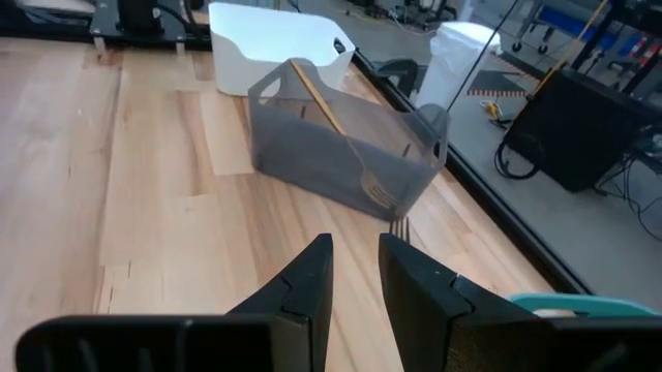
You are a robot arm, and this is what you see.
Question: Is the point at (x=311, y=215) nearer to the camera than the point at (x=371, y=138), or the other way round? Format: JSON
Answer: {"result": "point at (x=311, y=215)"}

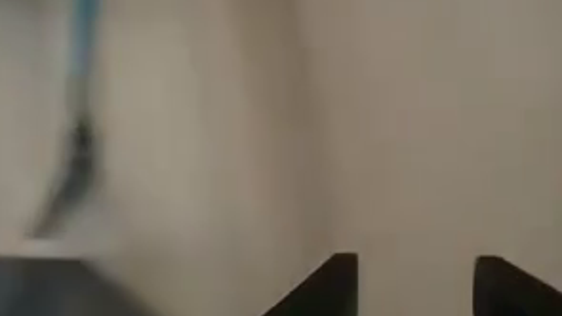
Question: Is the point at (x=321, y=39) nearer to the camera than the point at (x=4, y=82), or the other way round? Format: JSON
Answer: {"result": "point at (x=321, y=39)"}

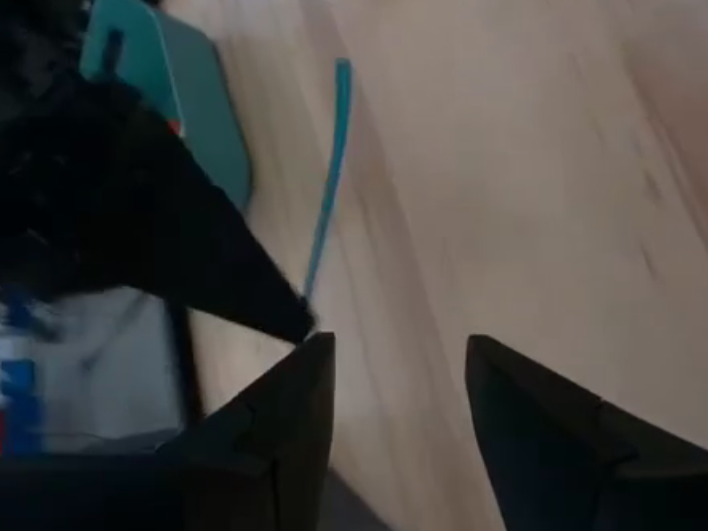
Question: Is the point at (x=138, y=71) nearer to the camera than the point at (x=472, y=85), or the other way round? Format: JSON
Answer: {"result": "point at (x=472, y=85)"}

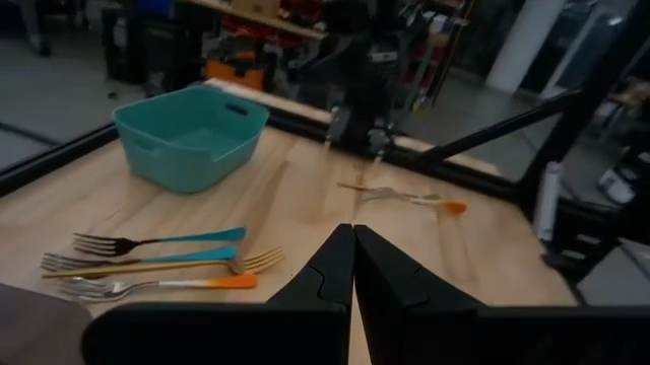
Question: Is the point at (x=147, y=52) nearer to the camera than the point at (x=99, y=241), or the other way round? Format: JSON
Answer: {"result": "point at (x=99, y=241)"}

